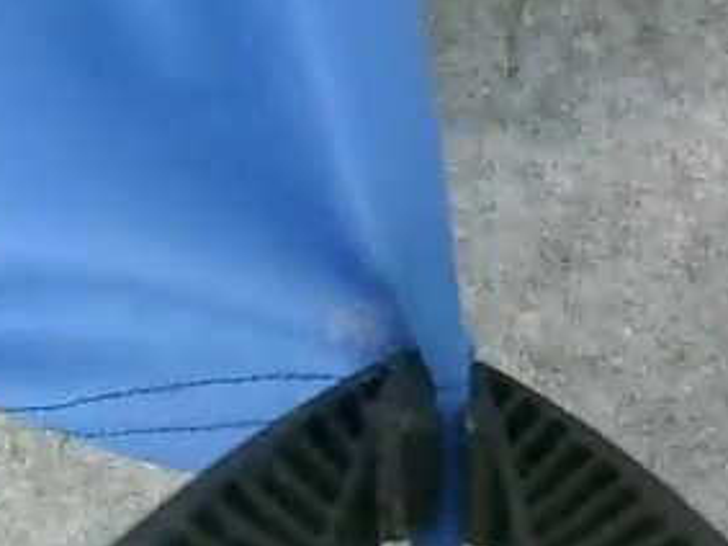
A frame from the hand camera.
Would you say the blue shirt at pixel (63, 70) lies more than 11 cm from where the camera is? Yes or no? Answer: Yes.
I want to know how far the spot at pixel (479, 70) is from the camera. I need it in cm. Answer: About 22.5 cm.
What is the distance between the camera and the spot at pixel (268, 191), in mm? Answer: Estimated at 184 mm.
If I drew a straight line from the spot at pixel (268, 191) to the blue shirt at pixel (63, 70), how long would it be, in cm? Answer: They're about 4.2 cm apart.
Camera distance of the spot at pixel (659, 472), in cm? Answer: Roughly 24.7 cm.
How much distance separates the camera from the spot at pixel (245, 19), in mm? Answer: Depth: 187 mm.
